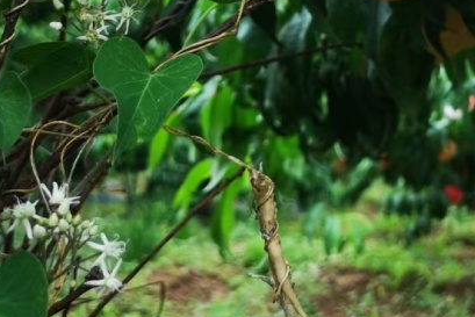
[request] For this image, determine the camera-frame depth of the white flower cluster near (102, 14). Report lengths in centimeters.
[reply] 66.6
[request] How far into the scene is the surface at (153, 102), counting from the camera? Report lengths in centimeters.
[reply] 62.6
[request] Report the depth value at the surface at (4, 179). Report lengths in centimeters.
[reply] 68.3
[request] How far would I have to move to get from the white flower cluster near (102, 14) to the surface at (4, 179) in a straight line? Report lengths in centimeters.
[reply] 8.4
